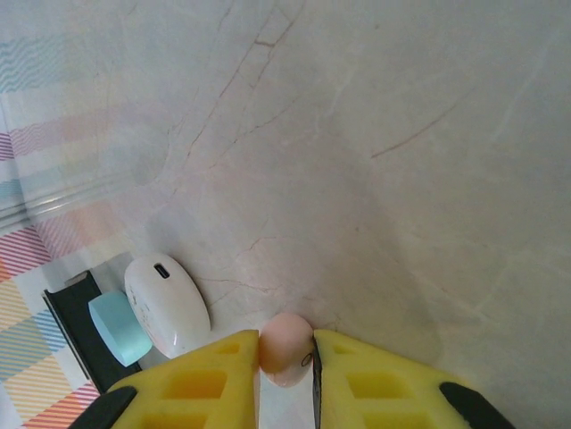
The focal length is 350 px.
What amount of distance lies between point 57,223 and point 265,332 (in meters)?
0.409

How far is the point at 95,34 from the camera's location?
12.3cm

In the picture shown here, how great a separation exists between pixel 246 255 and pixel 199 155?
33 mm

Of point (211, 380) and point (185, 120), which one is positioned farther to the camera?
point (185, 120)

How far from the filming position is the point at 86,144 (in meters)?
0.186

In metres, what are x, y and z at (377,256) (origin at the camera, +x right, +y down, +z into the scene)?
(0.019, 0.008, 0.069)

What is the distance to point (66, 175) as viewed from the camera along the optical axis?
25.8 centimetres

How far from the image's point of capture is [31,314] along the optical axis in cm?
70.7

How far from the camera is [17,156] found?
0.439 metres

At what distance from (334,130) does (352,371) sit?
4.6cm

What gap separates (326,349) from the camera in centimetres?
7.7

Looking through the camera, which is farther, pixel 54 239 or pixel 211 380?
pixel 54 239

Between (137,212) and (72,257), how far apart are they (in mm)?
329

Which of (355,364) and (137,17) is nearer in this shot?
(355,364)

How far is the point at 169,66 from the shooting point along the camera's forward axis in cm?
9.6

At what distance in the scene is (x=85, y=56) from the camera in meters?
0.139

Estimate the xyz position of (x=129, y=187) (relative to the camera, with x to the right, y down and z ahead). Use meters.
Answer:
(-0.070, -0.013, 0.161)
